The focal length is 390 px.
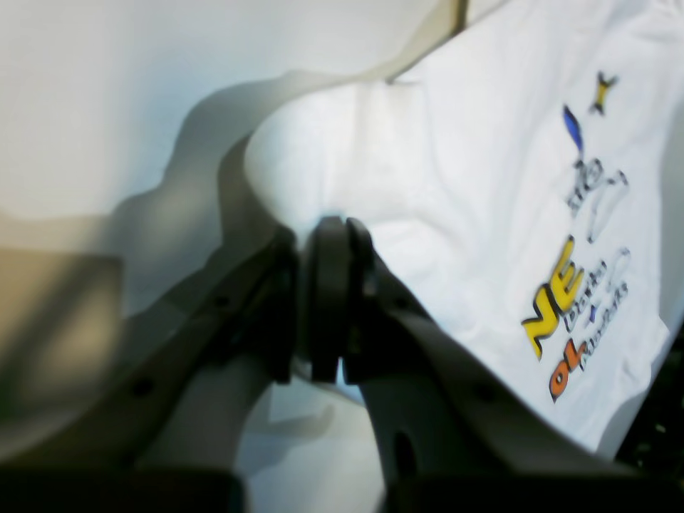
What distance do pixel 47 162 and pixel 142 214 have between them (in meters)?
0.025

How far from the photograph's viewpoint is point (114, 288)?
0.353ft

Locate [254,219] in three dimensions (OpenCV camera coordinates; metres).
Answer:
(-0.029, -0.012, 0.127)

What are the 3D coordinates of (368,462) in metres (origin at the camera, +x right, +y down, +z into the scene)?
(0.014, 0.107, 0.200)

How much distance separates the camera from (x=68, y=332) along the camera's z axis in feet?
0.337

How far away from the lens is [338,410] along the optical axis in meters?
0.177

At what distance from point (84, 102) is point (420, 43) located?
122 mm

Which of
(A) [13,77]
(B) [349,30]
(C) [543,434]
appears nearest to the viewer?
(C) [543,434]

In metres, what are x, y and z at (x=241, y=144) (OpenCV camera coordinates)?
(-0.032, -0.035, 0.121)

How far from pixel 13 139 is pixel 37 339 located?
0.051 m

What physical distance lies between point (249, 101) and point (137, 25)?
0.113ft

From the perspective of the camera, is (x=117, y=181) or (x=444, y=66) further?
(x=444, y=66)

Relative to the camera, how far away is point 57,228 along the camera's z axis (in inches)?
3.76

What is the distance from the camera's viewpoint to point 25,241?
0.092 meters

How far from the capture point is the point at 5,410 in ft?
0.318

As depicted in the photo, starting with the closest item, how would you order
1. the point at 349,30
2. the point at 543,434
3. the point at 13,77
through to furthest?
the point at 543,434 → the point at 13,77 → the point at 349,30

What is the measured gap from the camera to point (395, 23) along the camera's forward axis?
149 millimetres

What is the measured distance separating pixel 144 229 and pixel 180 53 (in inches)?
1.95

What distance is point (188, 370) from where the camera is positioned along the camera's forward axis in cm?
6.4

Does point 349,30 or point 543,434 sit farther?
point 349,30

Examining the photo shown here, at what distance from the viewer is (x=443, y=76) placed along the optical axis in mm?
148

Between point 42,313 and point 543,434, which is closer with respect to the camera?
point 543,434

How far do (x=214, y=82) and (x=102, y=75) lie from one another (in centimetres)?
2.9
